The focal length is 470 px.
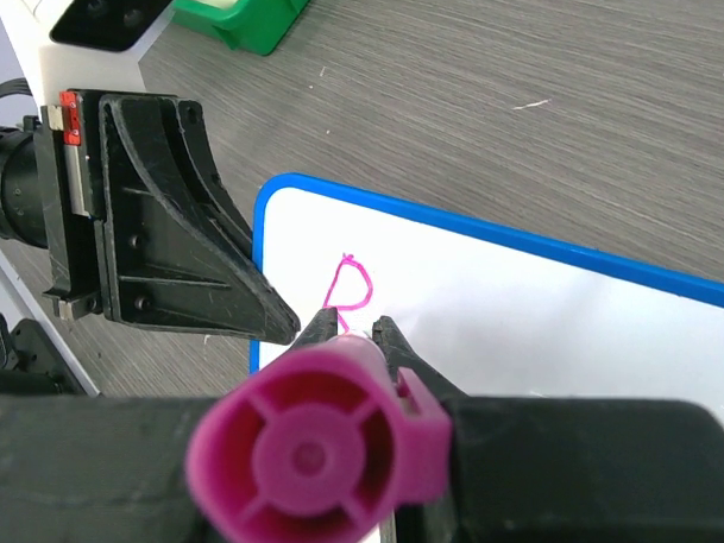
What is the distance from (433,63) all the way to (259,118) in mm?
160

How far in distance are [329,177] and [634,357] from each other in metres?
0.27

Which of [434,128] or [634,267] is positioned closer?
[634,267]

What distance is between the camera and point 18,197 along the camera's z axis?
203 mm

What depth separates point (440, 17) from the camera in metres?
0.38

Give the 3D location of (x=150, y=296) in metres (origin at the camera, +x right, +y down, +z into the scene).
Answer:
(-0.096, 0.011, 0.210)

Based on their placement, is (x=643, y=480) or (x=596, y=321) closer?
(x=643, y=480)

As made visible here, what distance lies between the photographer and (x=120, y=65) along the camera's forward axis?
0.20 m

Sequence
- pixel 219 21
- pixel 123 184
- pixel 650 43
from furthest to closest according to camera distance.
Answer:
pixel 219 21 → pixel 650 43 → pixel 123 184

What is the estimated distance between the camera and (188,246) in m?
0.20

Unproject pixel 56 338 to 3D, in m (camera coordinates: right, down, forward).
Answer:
(-0.279, 0.061, 0.421)

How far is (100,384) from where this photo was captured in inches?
15.22

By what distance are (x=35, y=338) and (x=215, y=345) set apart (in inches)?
7.66

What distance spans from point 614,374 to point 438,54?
0.31 meters

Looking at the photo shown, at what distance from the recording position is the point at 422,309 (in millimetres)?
176

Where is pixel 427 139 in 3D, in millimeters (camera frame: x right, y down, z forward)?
(49, -99, 347)

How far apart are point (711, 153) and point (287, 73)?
33.6 centimetres

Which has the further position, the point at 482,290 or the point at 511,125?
the point at 511,125

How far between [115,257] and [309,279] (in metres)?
0.08

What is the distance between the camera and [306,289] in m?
0.20

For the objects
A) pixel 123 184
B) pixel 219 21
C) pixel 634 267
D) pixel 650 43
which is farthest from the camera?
pixel 219 21

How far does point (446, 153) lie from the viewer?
0.34 metres

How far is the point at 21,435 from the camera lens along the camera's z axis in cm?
3.2
